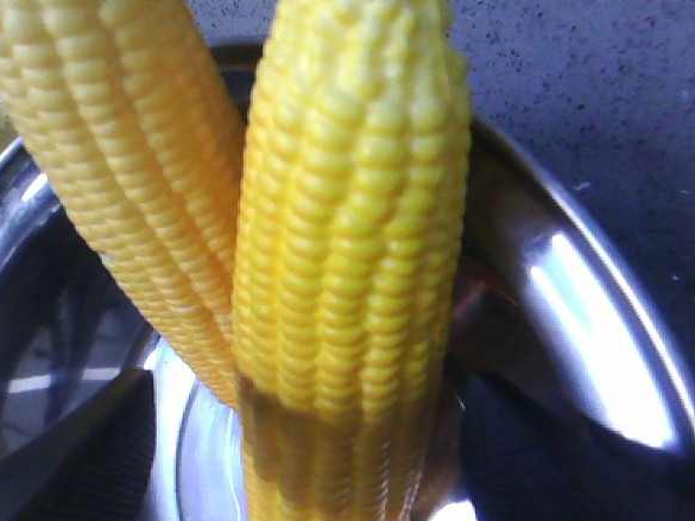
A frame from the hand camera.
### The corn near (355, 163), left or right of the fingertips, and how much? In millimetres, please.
right 6 mm

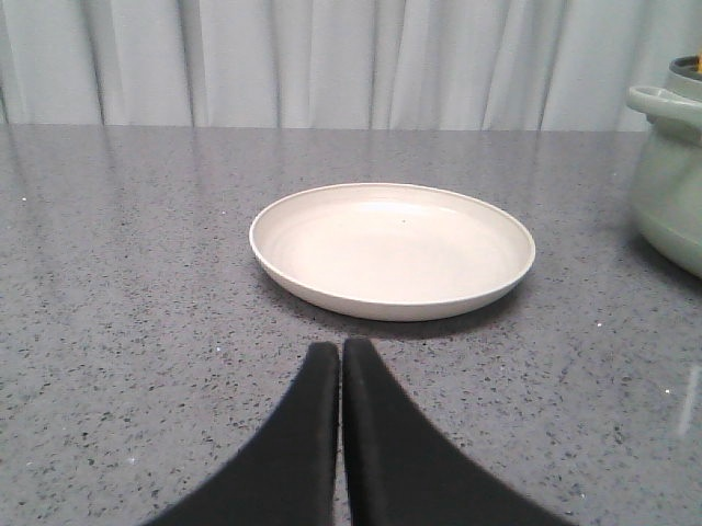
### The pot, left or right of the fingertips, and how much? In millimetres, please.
right 223 mm

